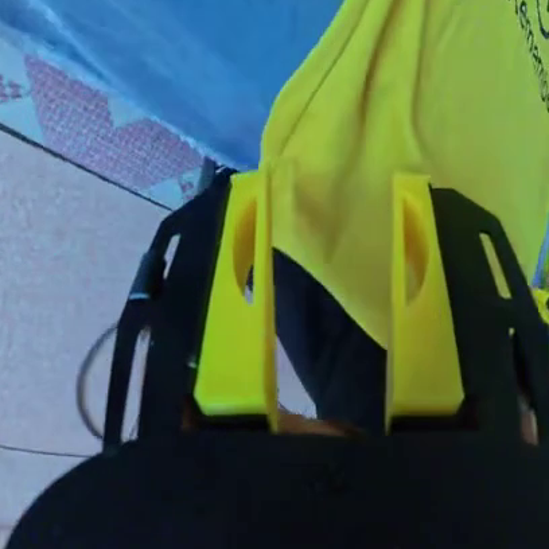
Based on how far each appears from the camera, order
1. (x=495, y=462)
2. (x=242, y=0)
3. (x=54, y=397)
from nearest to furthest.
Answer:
1. (x=495, y=462)
2. (x=242, y=0)
3. (x=54, y=397)

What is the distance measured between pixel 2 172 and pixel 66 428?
2.936 feet

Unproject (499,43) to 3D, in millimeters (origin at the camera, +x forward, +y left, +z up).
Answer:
(377, -301, 299)

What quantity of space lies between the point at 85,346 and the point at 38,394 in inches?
9.54

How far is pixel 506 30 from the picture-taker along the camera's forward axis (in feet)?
1.248

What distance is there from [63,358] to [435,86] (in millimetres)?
1187

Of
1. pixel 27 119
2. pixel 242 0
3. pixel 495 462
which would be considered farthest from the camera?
pixel 27 119

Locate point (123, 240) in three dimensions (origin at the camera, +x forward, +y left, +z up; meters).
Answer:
(1.014, 0.422, 0.081)

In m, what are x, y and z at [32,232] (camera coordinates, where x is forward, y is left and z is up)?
(0.842, 0.603, 0.075)

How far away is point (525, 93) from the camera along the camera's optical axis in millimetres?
488

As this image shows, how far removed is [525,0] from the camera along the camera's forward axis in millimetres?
395

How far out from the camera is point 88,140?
82.2 centimetres

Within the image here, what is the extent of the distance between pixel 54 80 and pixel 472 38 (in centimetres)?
83.3

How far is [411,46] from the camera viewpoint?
0.829ft

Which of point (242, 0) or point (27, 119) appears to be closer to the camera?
point (242, 0)

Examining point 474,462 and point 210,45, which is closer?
point 474,462

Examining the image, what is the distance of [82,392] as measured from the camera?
116.6cm

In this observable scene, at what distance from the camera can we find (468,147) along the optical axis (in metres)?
0.407

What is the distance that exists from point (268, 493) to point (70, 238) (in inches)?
40.08

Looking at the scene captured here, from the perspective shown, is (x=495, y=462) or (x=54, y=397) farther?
(x=54, y=397)

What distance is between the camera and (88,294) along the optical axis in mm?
1023

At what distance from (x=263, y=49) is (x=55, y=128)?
30.04 inches

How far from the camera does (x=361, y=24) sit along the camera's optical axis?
21.4cm
